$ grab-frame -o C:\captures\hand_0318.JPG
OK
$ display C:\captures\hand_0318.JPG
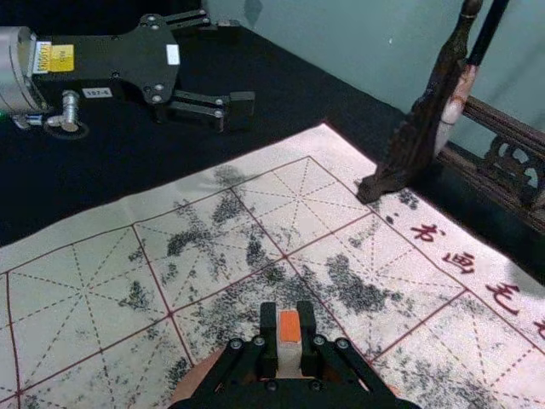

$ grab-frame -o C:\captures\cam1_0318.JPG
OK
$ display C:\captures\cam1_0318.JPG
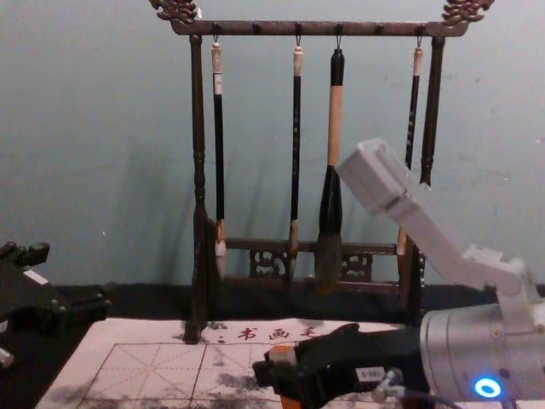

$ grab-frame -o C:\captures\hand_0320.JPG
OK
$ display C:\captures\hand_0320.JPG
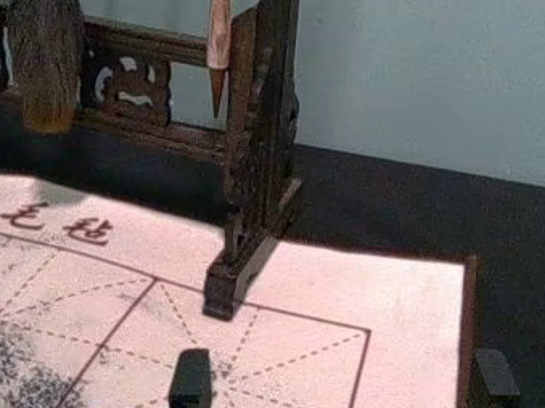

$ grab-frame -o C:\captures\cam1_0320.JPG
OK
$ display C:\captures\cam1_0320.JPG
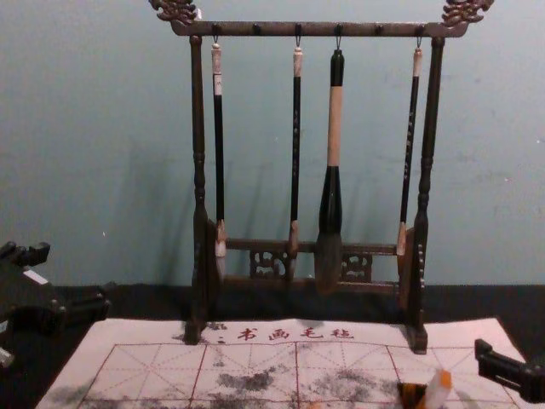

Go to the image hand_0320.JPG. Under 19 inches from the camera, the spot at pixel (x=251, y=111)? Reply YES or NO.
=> YES
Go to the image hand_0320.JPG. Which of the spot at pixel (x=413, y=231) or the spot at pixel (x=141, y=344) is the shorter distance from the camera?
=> spot at pixel (x=141, y=344)
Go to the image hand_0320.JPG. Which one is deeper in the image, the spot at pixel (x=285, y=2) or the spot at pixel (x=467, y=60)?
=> spot at pixel (x=467, y=60)
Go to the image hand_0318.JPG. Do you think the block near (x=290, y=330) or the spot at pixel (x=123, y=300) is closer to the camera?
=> block near (x=290, y=330)
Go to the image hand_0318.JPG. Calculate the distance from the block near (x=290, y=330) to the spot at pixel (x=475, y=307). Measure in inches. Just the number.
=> 6.6
